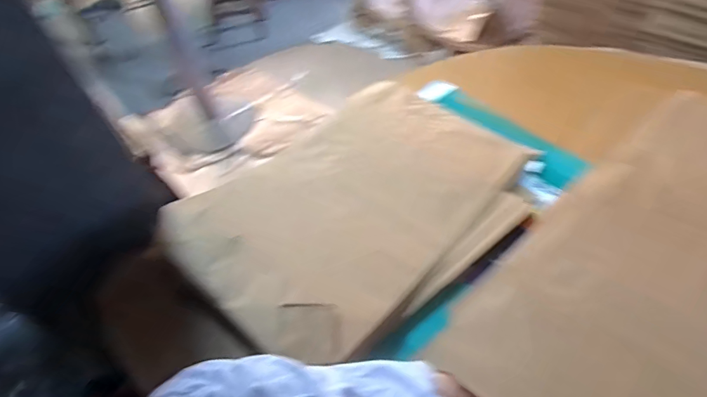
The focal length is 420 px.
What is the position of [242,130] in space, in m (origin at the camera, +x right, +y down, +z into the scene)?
(-0.492, -0.298, 1.858)

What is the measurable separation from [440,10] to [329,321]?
2.000m

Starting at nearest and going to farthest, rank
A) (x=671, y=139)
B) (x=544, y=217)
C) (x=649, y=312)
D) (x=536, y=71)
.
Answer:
(x=649, y=312), (x=544, y=217), (x=671, y=139), (x=536, y=71)

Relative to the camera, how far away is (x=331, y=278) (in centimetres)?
59.6

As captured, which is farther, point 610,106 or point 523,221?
point 610,106

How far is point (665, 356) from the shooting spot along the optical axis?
565mm

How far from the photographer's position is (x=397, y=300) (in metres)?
0.606

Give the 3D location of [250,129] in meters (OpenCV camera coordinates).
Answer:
(-0.458, -0.306, 1.870)

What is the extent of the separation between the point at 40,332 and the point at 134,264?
43.6cm

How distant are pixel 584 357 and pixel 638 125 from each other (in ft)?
2.002

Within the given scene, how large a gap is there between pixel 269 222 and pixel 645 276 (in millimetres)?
580

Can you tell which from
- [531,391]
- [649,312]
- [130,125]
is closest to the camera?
[531,391]

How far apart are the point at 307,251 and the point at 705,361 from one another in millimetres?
557

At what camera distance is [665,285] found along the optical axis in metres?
0.631

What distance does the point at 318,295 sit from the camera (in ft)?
1.870

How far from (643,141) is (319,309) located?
31.50 inches

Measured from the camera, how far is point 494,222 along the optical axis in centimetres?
71.5

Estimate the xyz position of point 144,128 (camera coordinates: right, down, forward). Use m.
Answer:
(-0.897, -0.301, 1.806)

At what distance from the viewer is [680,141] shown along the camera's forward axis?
2.878 feet

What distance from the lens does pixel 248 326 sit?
529 mm

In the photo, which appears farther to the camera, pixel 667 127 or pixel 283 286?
pixel 667 127

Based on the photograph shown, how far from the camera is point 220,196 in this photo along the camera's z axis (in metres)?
0.707

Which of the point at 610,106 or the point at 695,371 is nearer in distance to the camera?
the point at 695,371
